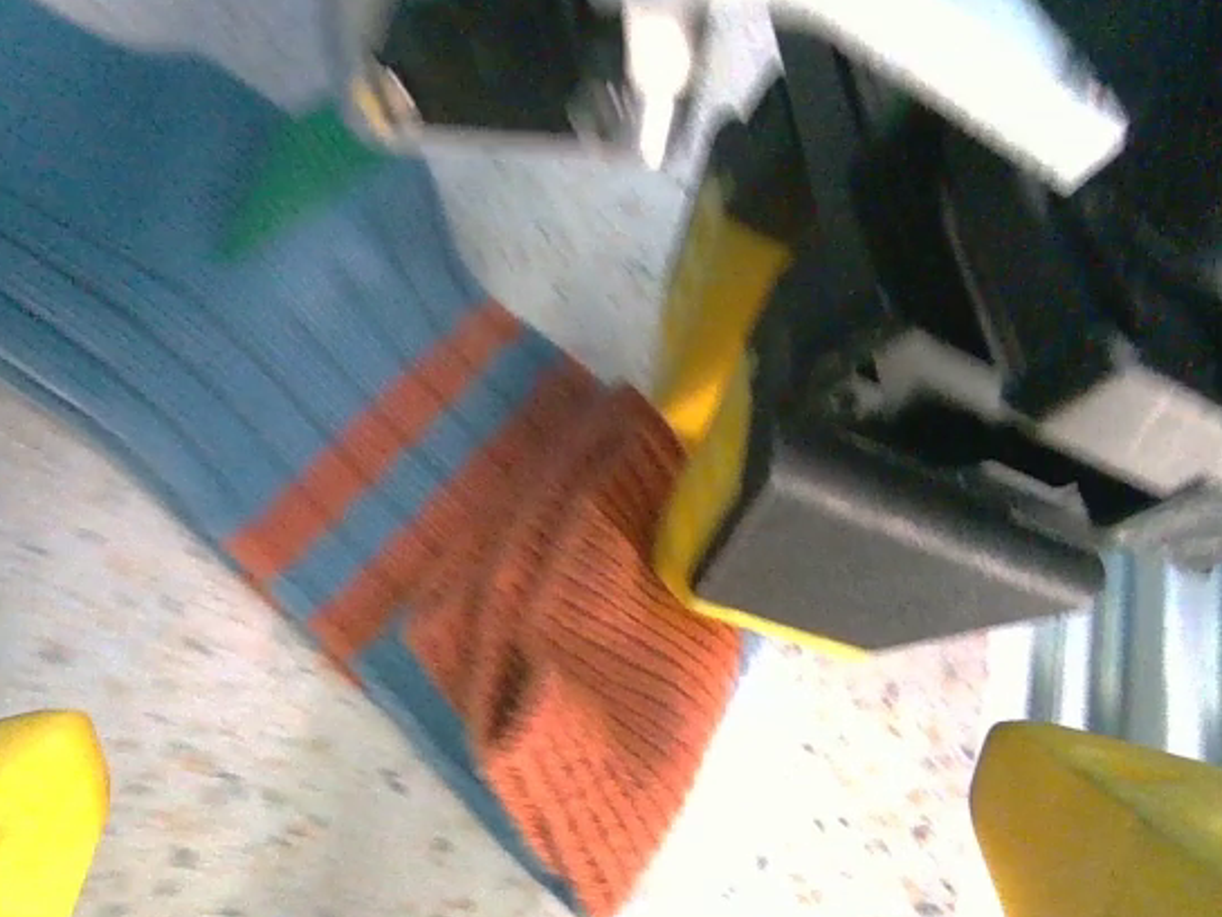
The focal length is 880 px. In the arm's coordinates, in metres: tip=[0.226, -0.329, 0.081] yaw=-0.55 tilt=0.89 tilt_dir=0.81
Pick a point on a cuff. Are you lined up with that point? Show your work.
Cuff: pixel (594, 686)
Going straight down, the gripper lands at: (447, 781)
Offset right in the image ≈ 0.022 m
Offset up in the image ≈ 0.014 m
Image right, in the arm's axes = (cos(yaw), sin(yaw)) = (cos(-0.55), sin(-0.55)) = (0.853, -0.523)
Image up, in the arm's axes = (-sin(yaw), cos(yaw)) = (0.523, 0.853)
Move = offset right · image right + offset up · image up = 0.022 · (0.853, -0.523) + 0.014 · (0.523, 0.853) = (0.026, 0.000) m
New position = tip + move = (0.226, -0.329) + (0.026, 0.000) = (0.252, -0.329) m
Distance to move = √(0.026² + 0.000²) = 0.026 m
Lined up (within 0.02 m)? 0.026 ≥ 0.02, so no
